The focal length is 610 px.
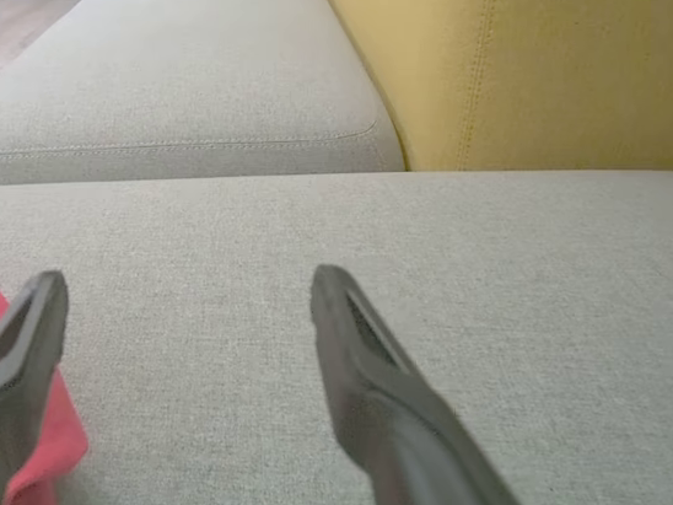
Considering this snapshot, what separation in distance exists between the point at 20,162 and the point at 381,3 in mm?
527

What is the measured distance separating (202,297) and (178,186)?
17.2 centimetres

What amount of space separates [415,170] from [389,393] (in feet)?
2.113

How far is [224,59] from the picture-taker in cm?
77.1

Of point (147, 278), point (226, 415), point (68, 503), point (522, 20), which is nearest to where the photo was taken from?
point (68, 503)

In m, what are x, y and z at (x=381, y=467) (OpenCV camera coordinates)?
(0.005, 0.028, 0.082)

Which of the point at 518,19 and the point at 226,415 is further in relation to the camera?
the point at 518,19

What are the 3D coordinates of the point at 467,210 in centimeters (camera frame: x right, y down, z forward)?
(8.5, -2.8, 44.1)

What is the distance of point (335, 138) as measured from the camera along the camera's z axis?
666mm

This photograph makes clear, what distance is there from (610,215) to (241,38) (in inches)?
23.10

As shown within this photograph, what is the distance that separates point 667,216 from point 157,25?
747 millimetres

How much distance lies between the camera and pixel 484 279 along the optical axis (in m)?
0.366

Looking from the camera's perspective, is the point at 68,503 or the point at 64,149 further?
the point at 64,149

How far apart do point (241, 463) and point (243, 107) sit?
49.7cm

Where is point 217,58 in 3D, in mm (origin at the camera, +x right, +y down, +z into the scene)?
(-151, -253, 769)

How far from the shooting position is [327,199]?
1.466 ft

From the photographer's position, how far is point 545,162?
0.626 metres

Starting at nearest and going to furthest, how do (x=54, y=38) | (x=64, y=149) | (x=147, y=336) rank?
(x=147, y=336)
(x=64, y=149)
(x=54, y=38)

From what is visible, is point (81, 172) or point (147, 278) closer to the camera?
point (147, 278)

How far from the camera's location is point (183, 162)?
63.1 cm

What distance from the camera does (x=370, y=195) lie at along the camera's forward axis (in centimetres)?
46.0

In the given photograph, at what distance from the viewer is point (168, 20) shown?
941 millimetres

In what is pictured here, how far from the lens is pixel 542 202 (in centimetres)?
46.2
